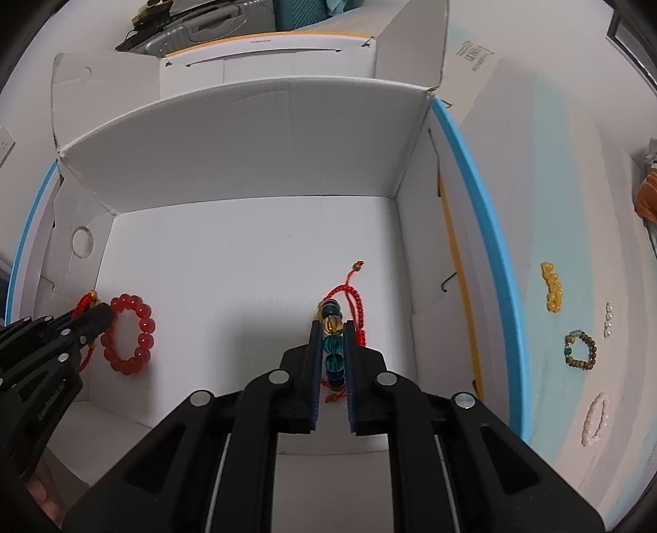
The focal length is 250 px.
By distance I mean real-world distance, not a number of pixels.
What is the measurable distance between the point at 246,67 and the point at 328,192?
0.846 feet

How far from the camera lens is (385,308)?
0.633 ft

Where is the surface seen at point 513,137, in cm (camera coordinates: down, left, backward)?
(-23.2, -32.0, -32.5)

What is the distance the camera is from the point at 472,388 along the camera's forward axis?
9.9 cm

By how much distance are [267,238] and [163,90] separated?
0.34 meters

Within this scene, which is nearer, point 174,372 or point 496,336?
point 496,336

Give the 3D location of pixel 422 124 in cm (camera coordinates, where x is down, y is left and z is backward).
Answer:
(-9.9, -6.0, -14.8)

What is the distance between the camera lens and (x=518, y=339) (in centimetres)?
7.4

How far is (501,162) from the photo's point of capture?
28.5 centimetres

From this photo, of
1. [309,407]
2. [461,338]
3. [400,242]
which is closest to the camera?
[309,407]

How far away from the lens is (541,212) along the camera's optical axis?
0.25m

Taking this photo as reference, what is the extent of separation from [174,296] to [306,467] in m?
0.18

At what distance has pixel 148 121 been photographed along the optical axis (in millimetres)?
125

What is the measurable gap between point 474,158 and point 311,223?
24.3cm

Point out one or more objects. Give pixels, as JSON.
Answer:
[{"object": "brown wooden bead bracelet", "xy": [581, 353]}, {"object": "yellow bead bracelet", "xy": [552, 293]}]

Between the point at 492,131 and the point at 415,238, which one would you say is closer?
the point at 415,238

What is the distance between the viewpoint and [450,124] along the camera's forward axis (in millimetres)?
114

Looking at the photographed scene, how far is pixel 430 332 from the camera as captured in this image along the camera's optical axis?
0.506 feet
